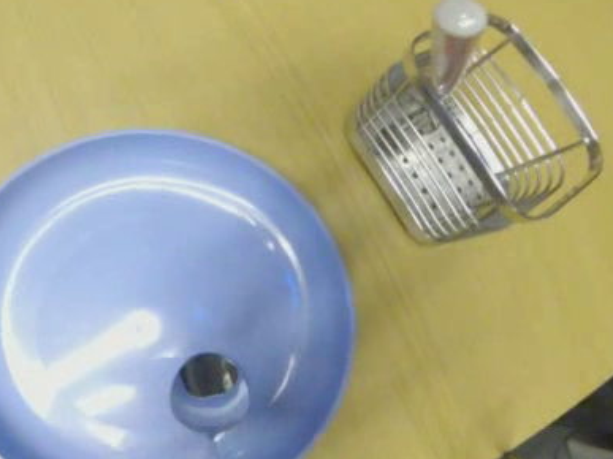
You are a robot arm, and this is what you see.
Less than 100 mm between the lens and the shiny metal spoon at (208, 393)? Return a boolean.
False
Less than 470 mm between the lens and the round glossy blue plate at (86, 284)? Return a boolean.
True
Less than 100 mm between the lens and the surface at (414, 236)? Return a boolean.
False
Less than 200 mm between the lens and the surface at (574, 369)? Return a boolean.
False
